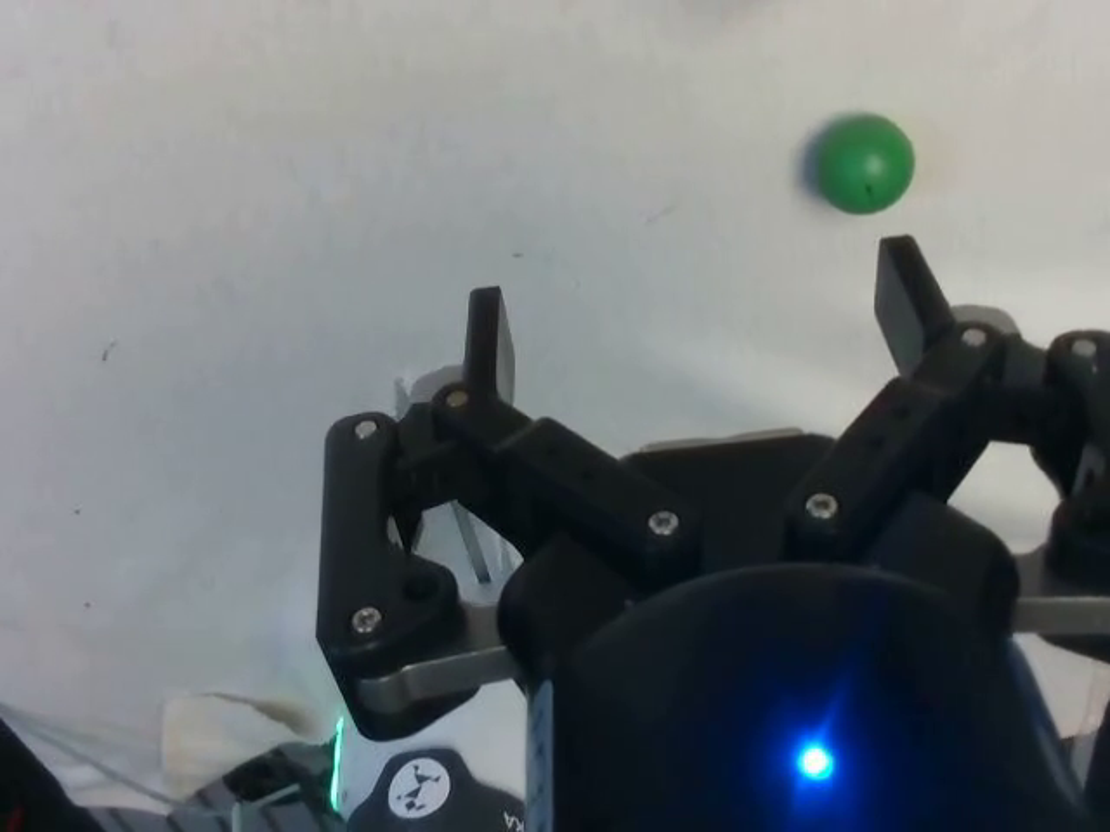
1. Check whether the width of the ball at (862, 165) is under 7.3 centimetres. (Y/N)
Y
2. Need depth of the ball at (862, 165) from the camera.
18.3 inches
